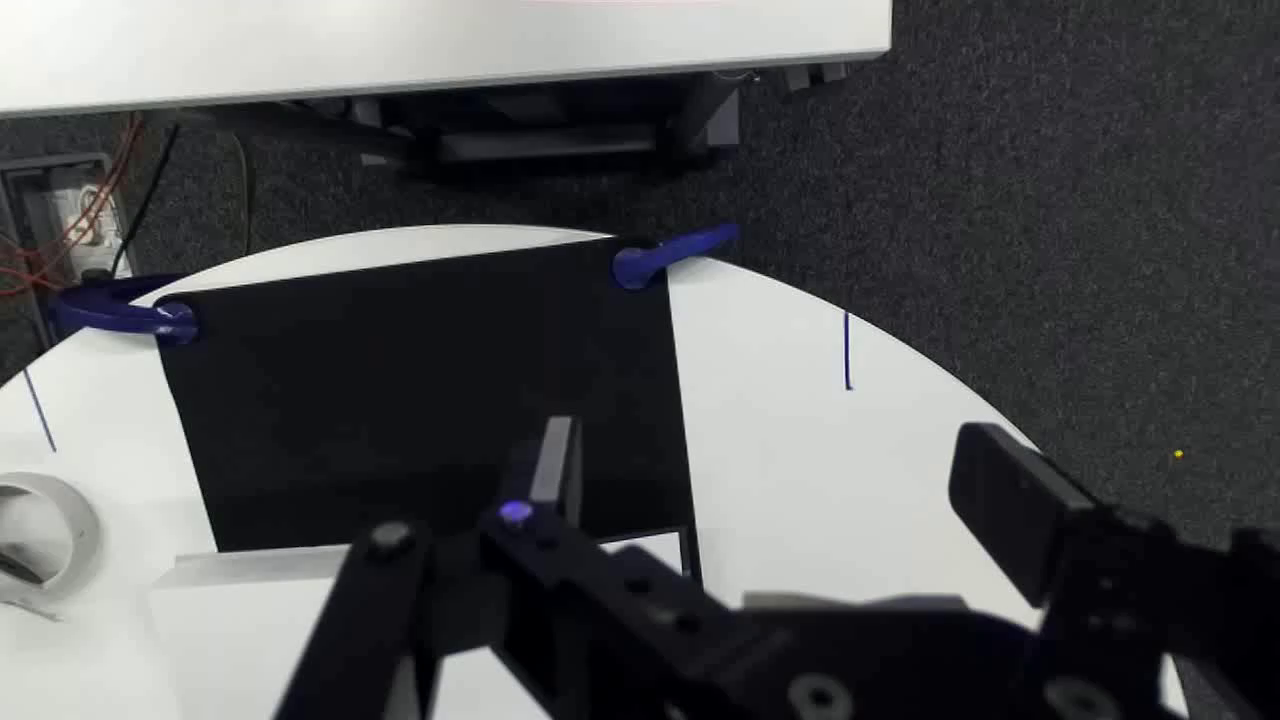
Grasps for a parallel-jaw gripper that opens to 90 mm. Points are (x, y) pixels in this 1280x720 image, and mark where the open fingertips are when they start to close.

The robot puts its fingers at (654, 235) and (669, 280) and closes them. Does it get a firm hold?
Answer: Yes

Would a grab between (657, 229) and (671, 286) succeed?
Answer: Yes

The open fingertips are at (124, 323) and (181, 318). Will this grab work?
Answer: No

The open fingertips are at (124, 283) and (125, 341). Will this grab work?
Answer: Yes

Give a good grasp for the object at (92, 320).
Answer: [[126, 339], [127, 286]]

